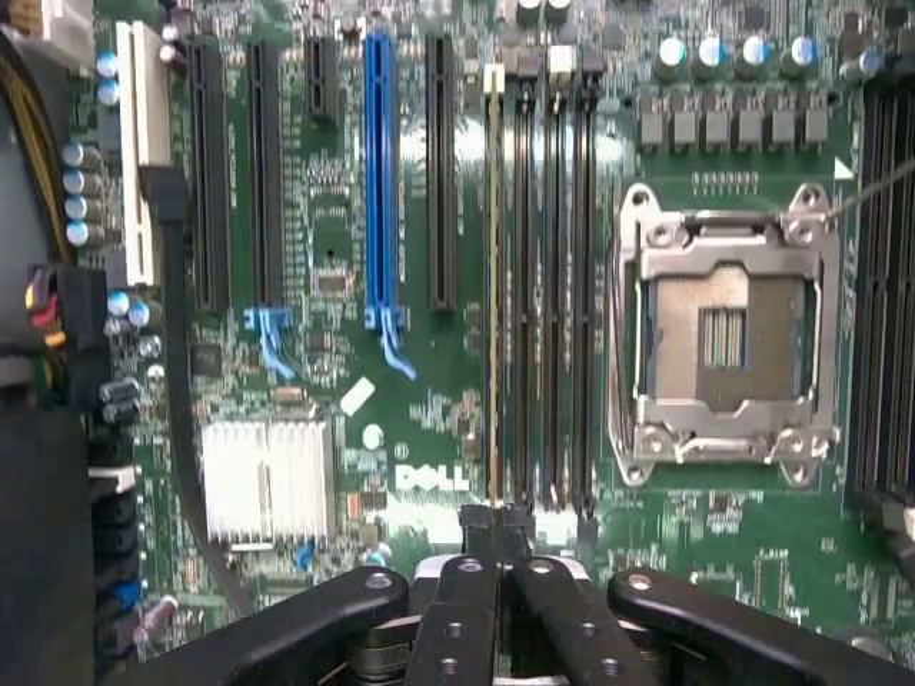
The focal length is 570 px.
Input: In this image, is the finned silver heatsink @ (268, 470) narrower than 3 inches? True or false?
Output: True
